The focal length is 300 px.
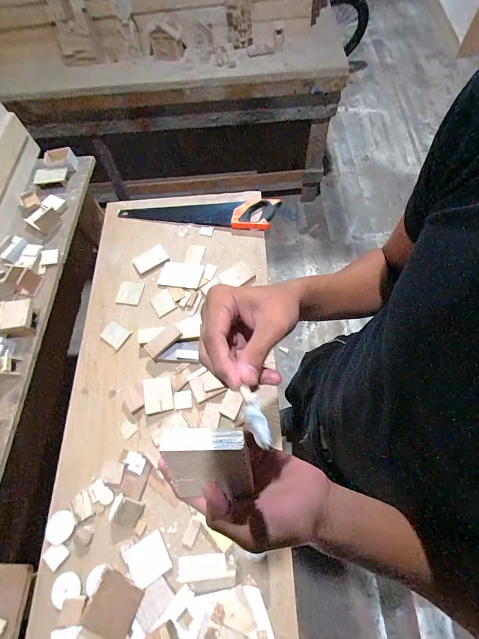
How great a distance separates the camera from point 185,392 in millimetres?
736

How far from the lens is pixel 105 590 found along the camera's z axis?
57.1 cm

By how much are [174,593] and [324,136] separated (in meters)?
1.942

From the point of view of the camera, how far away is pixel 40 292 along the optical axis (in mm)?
862

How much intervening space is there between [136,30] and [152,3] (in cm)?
14.0

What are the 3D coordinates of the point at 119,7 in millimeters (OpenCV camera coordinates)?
(-440, -1140, 1127)

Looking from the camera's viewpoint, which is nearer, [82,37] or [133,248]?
[133,248]

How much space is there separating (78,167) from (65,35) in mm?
685

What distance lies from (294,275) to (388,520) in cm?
143.5

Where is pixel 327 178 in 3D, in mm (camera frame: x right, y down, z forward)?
(603, -966, 2069)

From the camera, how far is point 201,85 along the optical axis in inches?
51.92

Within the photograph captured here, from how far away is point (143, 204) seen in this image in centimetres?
101.7

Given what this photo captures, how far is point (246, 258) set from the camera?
87.3 centimetres

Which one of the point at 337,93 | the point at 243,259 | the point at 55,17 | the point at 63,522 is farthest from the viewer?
the point at 337,93

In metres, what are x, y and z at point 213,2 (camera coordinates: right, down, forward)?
(-0.107, -1.322, 1.282)

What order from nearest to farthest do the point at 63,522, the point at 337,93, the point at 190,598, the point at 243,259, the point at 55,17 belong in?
the point at 190,598
the point at 63,522
the point at 243,259
the point at 55,17
the point at 337,93

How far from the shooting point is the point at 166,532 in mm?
621

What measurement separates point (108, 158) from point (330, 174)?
1.412 meters

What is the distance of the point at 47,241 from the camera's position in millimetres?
934

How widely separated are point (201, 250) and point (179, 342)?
30.1cm

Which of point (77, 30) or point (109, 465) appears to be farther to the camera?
point (77, 30)

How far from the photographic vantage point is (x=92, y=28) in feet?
3.965
